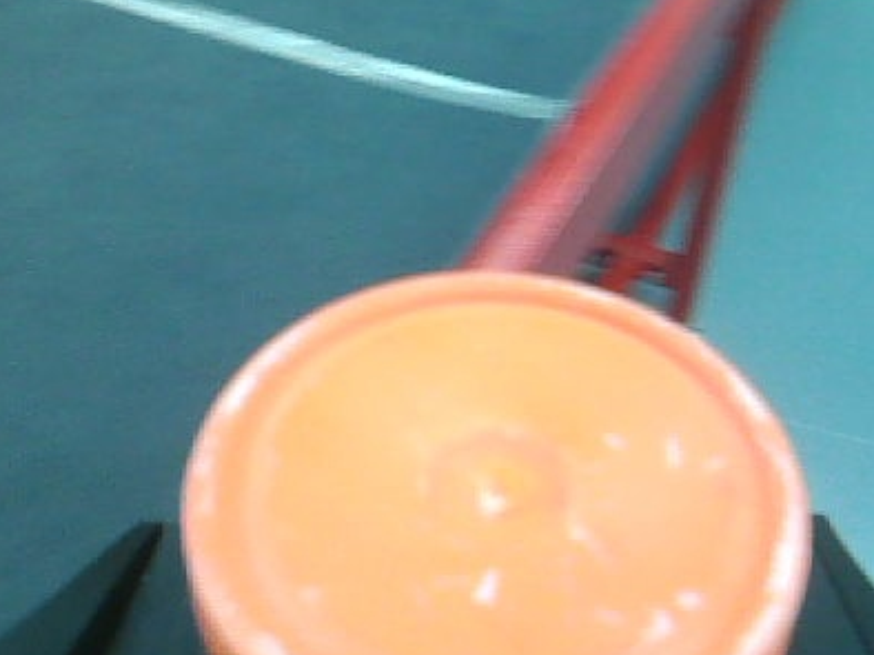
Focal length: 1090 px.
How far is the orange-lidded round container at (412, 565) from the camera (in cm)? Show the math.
True span: about 4.7 cm
Opposite edges: (189, 565), (806, 565)
Span in pixels = 806 - 189 = 617 px
Depth = focal length * true span / span in pixels = 1090 * 4.7 / 617 = 8.3 cm
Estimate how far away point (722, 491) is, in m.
0.09
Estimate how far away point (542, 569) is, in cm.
8.4
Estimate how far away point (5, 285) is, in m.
0.56
